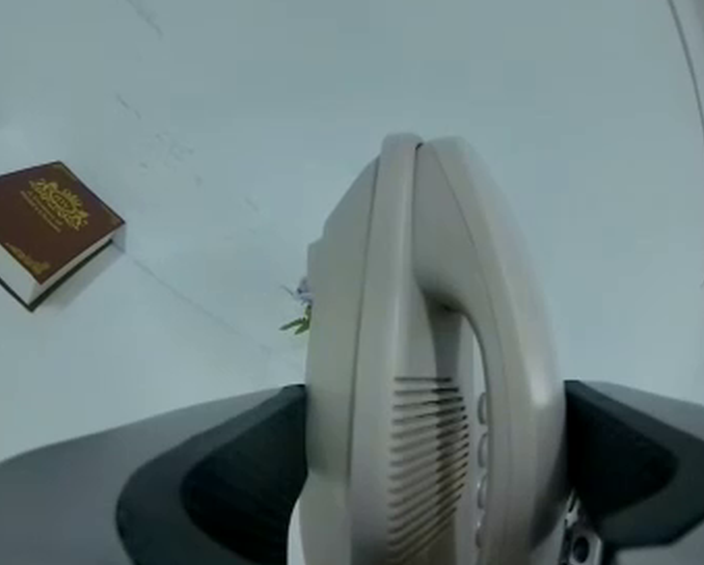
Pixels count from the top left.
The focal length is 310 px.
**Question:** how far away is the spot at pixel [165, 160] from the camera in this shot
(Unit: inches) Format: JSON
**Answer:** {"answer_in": 17.6}

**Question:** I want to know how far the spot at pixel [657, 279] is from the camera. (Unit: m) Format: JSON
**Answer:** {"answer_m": 0.814}

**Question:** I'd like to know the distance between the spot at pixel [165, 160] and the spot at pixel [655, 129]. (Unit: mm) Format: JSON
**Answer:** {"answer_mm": 1153}

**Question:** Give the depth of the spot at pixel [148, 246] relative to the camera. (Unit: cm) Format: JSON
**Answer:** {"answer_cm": 50.2}

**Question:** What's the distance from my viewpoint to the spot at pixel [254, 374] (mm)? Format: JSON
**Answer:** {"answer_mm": 583}

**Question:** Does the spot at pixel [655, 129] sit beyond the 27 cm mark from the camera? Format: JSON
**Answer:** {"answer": true}

